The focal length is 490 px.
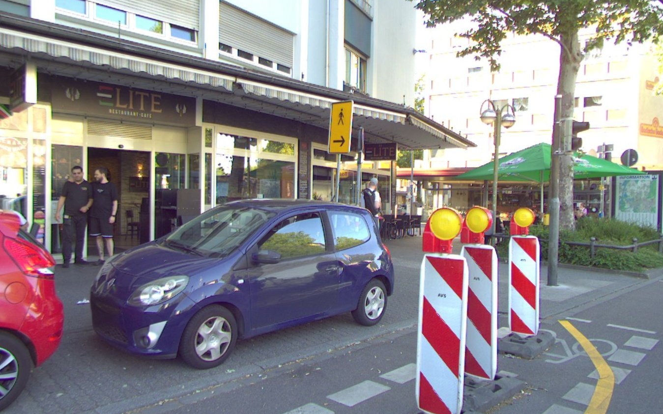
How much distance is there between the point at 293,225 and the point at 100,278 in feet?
9.50

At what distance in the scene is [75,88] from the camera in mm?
8741

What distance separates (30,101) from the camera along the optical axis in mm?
8246

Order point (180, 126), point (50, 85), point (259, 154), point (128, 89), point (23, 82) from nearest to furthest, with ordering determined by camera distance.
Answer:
point (23, 82) < point (50, 85) < point (128, 89) < point (180, 126) < point (259, 154)

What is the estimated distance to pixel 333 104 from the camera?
345 inches

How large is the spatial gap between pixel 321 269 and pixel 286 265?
19.3 inches

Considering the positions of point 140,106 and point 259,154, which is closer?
point 140,106

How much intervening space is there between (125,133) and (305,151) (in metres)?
5.41

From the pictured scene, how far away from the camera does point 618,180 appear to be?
16.7 metres

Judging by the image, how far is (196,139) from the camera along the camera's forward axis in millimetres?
10907

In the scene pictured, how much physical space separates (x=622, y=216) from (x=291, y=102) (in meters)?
9.36

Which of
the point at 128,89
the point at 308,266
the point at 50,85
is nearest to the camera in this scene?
the point at 308,266

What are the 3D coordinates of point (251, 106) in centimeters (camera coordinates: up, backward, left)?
(241, -1201, 200)

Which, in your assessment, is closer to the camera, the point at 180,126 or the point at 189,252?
the point at 189,252

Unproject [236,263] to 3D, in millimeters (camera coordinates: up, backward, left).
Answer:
(-511, -4473, 885)

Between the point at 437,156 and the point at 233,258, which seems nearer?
the point at 233,258

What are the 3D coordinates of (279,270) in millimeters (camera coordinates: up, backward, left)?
(-620, -4881, 533)

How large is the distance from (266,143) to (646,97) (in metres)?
27.4

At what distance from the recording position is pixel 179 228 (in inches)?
214

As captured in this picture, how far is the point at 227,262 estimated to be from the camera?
4.46m

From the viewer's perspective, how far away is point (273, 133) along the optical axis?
12.8 m

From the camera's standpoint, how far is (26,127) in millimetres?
8213

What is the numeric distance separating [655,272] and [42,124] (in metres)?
12.3
